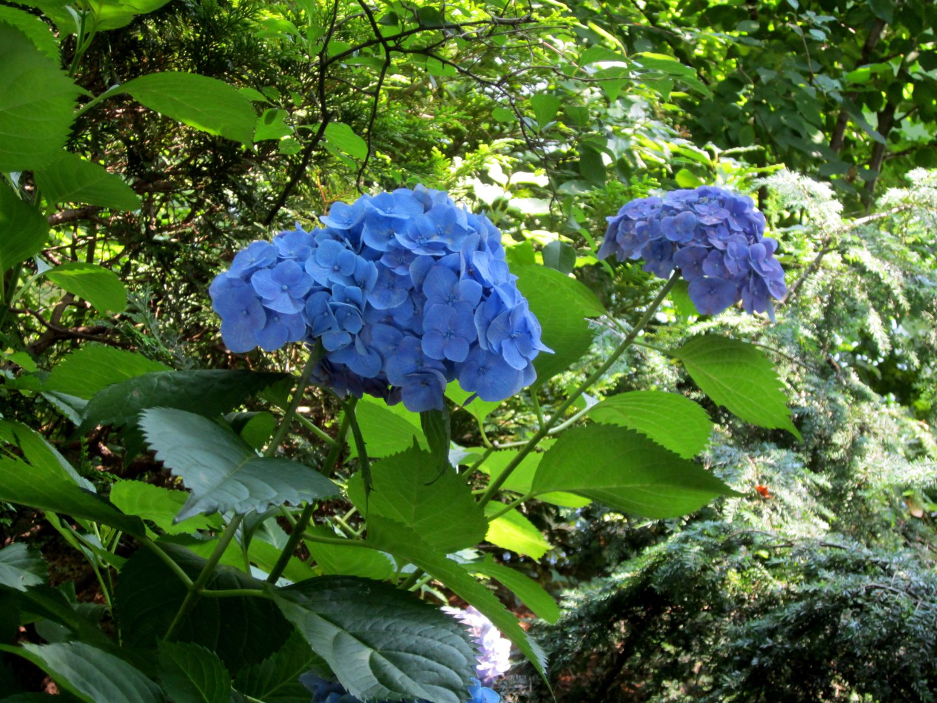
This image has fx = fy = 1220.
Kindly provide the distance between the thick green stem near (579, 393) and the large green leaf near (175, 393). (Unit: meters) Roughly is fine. 0.33 m
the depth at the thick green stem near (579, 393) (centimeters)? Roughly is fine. 89 cm
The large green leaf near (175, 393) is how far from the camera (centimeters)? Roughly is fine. 67 cm
